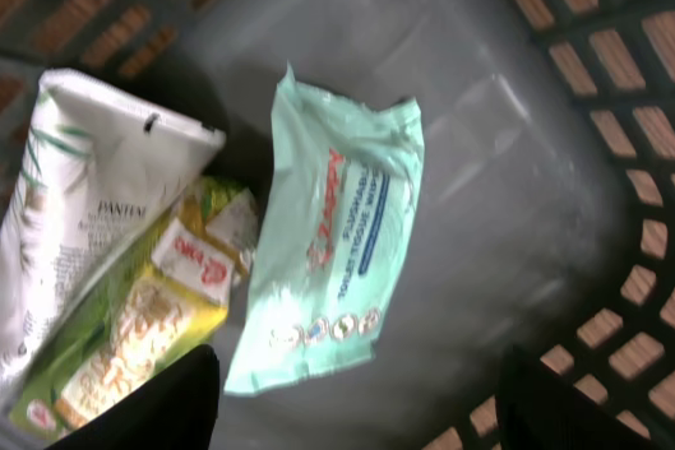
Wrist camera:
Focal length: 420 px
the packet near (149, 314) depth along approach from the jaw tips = 50 mm
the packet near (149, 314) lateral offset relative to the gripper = Left by 73 mm
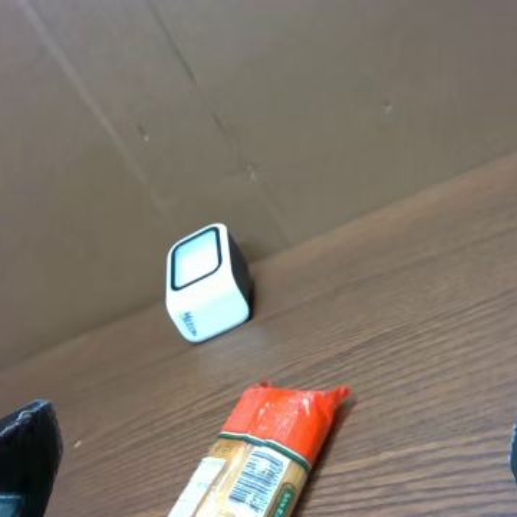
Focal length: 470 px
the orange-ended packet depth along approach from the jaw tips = 137 mm
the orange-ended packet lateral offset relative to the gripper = Left by 23 mm
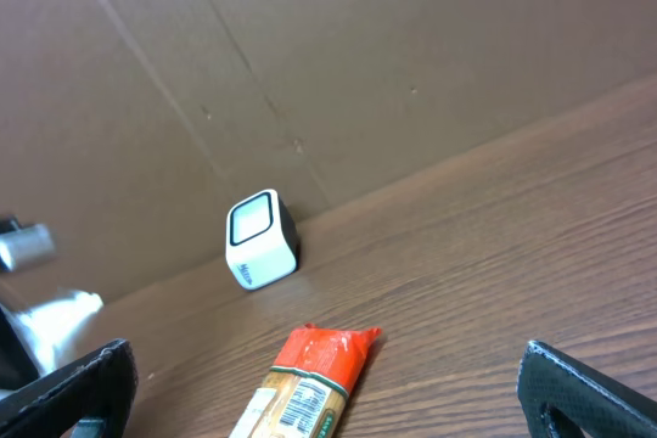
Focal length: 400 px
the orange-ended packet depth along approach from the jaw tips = 139 mm
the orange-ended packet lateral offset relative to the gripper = Left by 21 mm
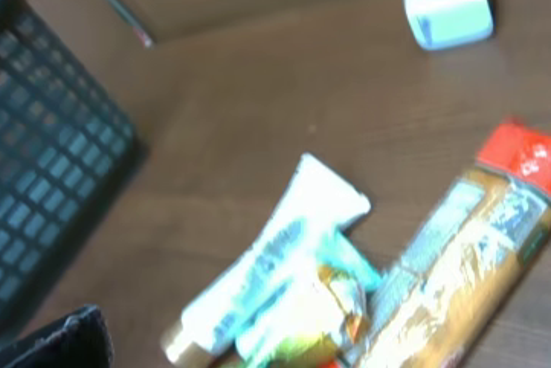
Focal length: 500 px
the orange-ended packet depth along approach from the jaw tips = 206 mm
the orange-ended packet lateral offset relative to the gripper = Right by 71 mm
